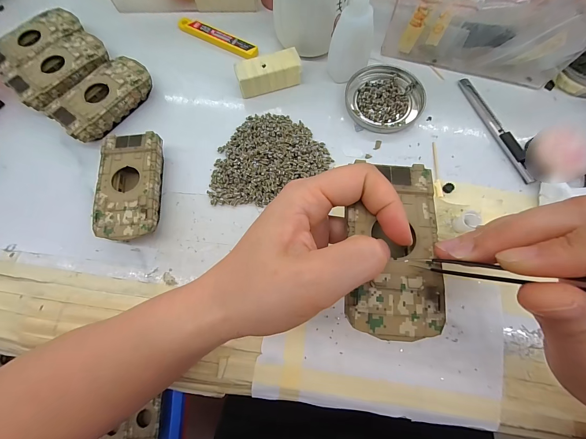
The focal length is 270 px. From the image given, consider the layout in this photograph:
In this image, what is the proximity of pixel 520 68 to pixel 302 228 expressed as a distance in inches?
13.04

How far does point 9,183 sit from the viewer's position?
0.26 metres

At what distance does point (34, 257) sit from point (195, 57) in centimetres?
25.5

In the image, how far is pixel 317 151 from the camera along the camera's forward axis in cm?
26.3

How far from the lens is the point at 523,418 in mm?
197

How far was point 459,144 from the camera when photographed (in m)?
0.27

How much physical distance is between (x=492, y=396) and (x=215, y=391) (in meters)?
0.21

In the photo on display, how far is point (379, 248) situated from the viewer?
4.55 inches

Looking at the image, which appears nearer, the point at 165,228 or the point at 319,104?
the point at 165,228

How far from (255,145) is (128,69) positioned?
0.508 feet

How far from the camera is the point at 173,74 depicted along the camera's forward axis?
0.974 feet

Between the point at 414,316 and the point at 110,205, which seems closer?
the point at 414,316

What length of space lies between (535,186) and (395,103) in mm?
151

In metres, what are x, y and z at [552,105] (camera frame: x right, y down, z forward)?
(0.270, -0.118, 0.279)

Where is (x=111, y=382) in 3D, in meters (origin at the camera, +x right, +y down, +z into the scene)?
(-0.099, 0.089, 0.146)

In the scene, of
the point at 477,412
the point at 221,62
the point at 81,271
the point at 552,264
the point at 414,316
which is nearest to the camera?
the point at 552,264

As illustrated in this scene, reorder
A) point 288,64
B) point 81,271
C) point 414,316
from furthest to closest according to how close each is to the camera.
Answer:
point 288,64
point 81,271
point 414,316

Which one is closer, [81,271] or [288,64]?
[81,271]

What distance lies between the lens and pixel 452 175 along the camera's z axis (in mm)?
258

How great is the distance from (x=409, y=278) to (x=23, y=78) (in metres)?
0.40

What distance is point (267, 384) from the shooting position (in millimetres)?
207

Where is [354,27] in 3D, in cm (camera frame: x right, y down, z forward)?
(5.6, -17.5, 24.4)

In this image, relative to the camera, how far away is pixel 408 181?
15.9 cm
